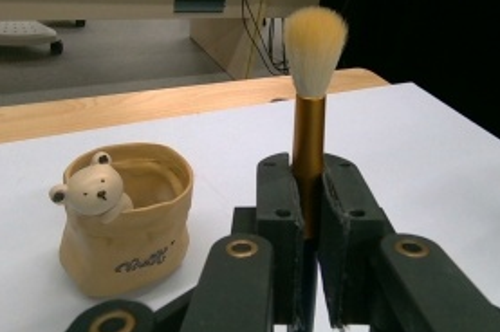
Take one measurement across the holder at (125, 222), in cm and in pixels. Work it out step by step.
True span ≈ 9.5 cm
Edge pixels: (114, 144), (138, 287)
Span in pixels = √((138 - 114)² + (287 - 144)²) = 145 px
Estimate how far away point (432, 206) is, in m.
0.403
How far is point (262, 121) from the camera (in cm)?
47.0
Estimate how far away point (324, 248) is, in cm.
9.2
